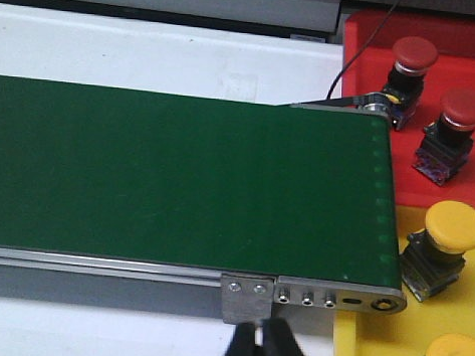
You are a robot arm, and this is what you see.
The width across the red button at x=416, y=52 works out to 3.5 cm.
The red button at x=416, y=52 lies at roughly 41.6 cm from the camera.
